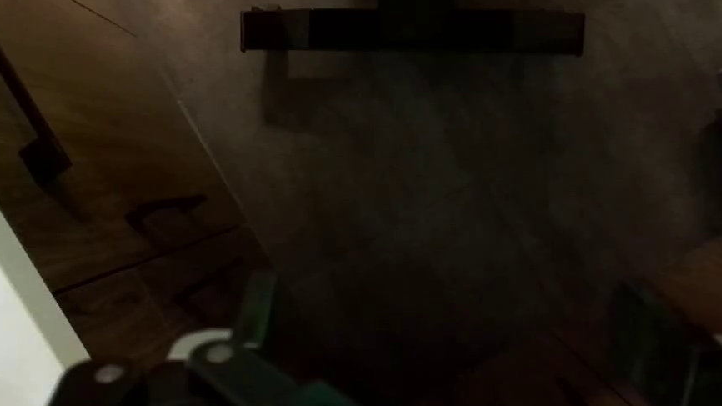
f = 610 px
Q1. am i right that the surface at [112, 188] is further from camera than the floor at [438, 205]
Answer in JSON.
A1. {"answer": false}

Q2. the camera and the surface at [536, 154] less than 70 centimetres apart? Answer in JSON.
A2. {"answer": false}

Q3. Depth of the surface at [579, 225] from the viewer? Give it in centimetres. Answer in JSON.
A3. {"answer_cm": 125.6}

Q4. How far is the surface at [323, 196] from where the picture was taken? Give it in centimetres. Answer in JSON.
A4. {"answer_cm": 126.2}

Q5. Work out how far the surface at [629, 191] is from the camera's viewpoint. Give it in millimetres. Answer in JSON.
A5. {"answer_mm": 1249}

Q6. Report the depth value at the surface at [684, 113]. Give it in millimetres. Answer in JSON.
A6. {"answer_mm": 1237}

